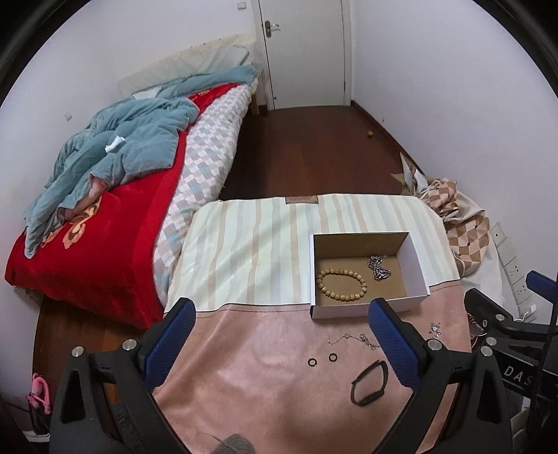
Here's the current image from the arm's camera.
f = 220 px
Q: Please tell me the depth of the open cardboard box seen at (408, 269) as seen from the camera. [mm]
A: 322 millimetres
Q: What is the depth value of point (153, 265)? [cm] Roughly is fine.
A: 38 centimetres
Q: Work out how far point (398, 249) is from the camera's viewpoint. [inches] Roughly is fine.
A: 14 inches
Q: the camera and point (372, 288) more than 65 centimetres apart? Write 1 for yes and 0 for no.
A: 0
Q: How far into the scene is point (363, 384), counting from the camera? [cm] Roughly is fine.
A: 25 centimetres
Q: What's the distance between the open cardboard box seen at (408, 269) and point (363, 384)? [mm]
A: 206 millimetres
